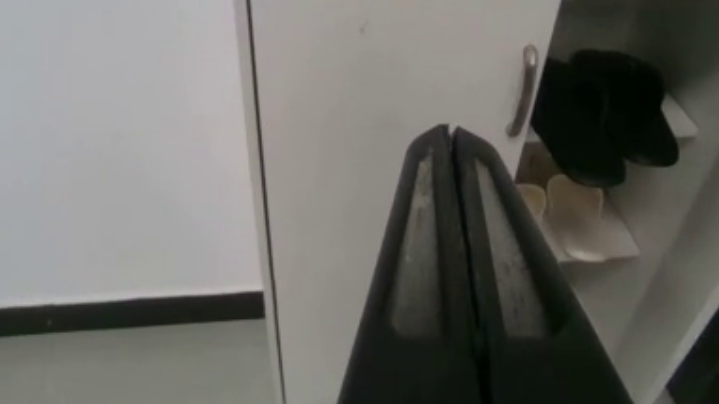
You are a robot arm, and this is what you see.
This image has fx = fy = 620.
Q1. How far is the point at 706,299 from where the picture was taken?
A1. About 56.3 centimeters from the camera.

Q2. Answer this for the image: the point at 392,34 closer to the camera than the point at 657,348?
A2. yes

Q3. The point at 646,34 to the point at 160,186, how far?
A3. ~57.3 centimeters

Q4. By what amount is the point at 160,186 deeper than the point at 646,34?
A4. Roughly 11.5 centimeters.

Q5. Now find how far the point at 277,158 is from the point at 657,348.
A5. Somewhere around 47.2 centimeters.

